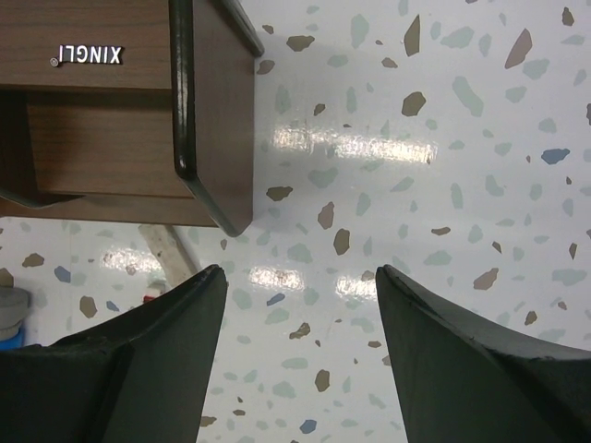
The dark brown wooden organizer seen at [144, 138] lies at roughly 18 centimetres from the camera.
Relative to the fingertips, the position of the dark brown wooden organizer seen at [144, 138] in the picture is higher.
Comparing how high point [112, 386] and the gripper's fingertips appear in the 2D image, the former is lower.
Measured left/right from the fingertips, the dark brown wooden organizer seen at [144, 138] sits 8 centimetres to the left.
